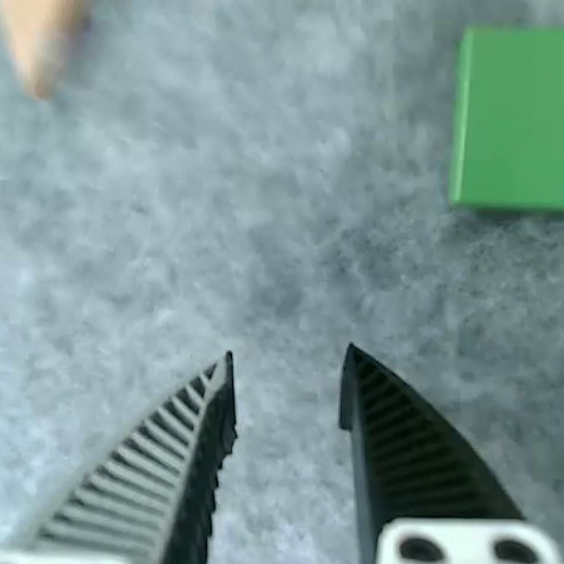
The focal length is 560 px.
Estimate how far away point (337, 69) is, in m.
0.130
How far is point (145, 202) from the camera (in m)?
0.142
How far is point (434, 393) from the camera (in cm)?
13.3
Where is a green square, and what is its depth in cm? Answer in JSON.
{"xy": [549, 117], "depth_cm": 11.4}
